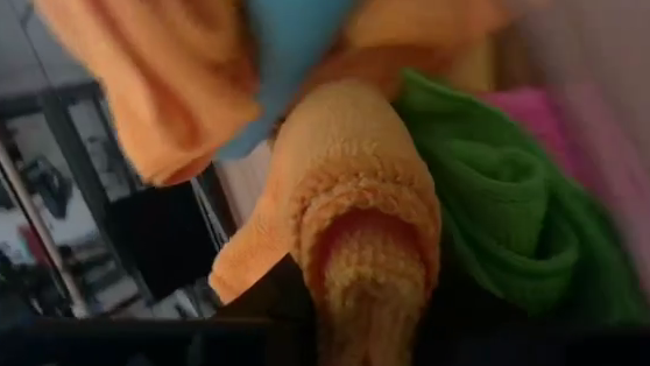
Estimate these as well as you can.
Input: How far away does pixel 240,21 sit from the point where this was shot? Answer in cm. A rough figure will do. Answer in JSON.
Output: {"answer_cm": 10}
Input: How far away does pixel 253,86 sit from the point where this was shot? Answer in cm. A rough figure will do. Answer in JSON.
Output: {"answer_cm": 11}
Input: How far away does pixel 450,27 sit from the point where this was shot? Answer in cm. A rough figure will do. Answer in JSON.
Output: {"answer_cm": 11}
